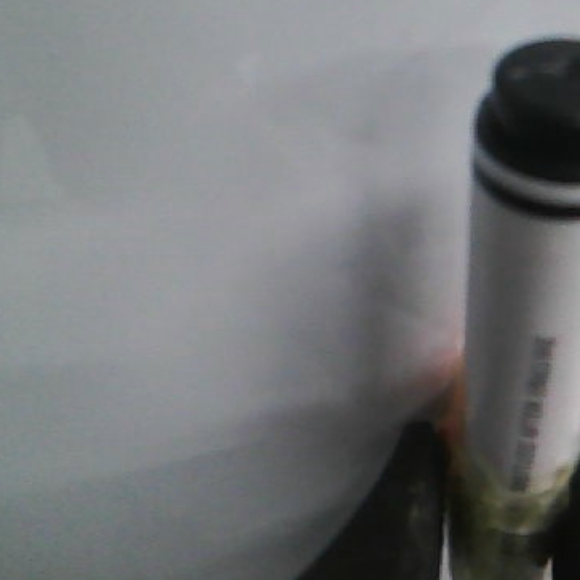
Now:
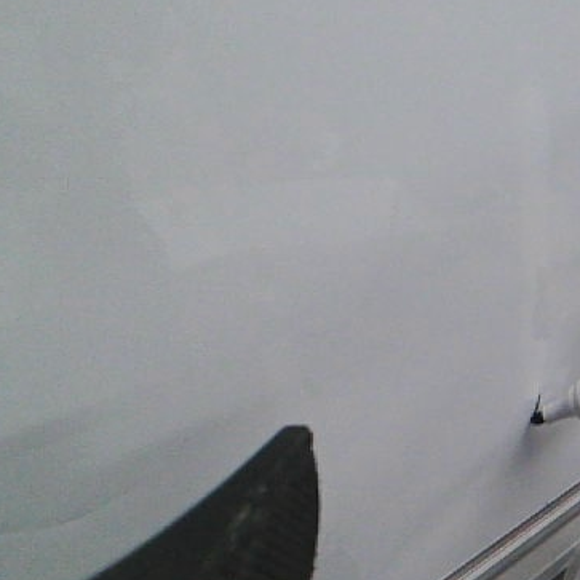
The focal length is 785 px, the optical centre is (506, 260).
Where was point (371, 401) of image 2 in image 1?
out of view
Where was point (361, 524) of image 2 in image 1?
out of view
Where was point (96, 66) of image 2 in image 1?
out of view
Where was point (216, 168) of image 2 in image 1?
out of view
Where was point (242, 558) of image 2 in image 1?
on the gripper
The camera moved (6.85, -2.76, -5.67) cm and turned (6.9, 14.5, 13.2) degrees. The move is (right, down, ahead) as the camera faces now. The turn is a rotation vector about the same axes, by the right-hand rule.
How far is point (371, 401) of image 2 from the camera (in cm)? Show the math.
Same point in image 1: out of view, so can't triangulate
Depth by eye ≈ 22.2 cm
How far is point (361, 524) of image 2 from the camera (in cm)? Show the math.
Same point in image 1: out of view, so can't triangulate
Depth by eye ≈ 25.6 cm
